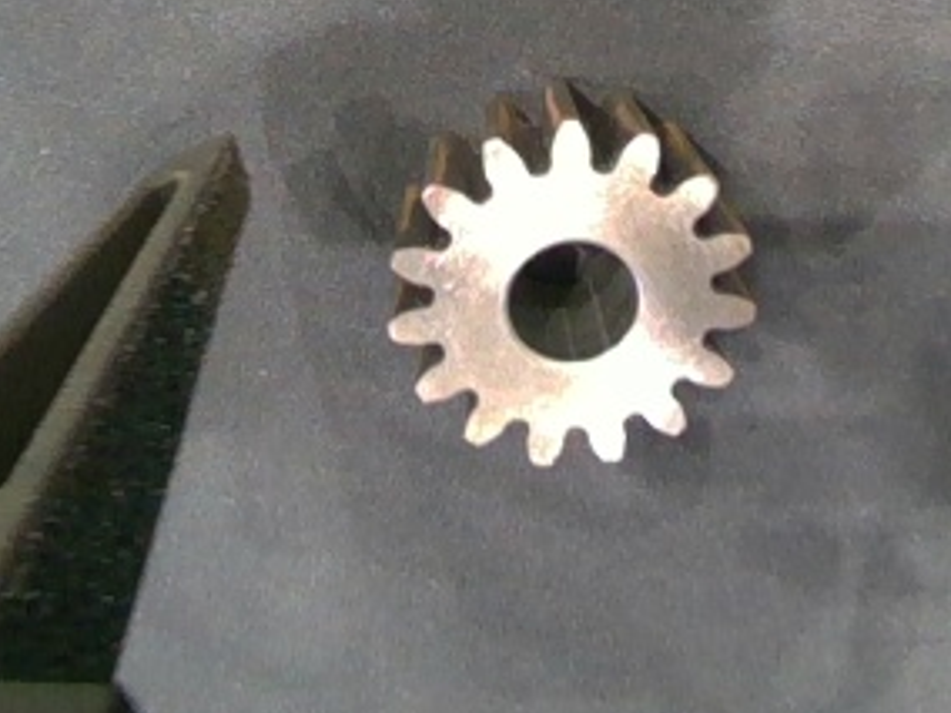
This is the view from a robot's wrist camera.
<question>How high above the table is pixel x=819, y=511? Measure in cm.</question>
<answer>0.0cm</answer>
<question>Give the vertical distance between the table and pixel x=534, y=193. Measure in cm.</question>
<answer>2.4cm</answer>
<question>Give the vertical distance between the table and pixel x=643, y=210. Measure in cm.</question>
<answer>2.4cm</answer>
